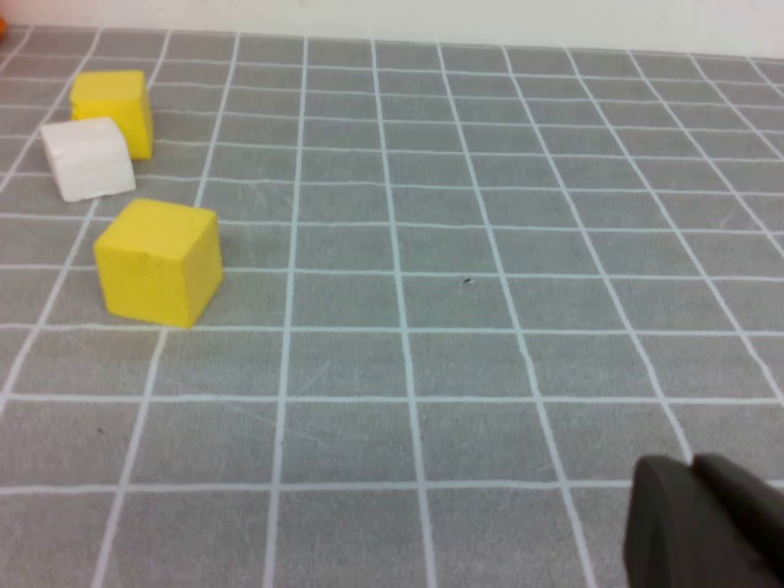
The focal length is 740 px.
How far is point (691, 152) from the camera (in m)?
0.454
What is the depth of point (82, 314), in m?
0.305
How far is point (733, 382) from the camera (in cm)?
30.1
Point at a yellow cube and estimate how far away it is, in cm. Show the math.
Pixel: (159, 251)
Opposite edges: (94, 251), (222, 273)
Span in the image = sqrt((222 - 94)**2 + (273 - 251)**2) = 130 px
Physical span ~ 5.3 cm
Depth = focal length * physical span / span in the image = 740 * 5.3 / 130 = 30.2 cm
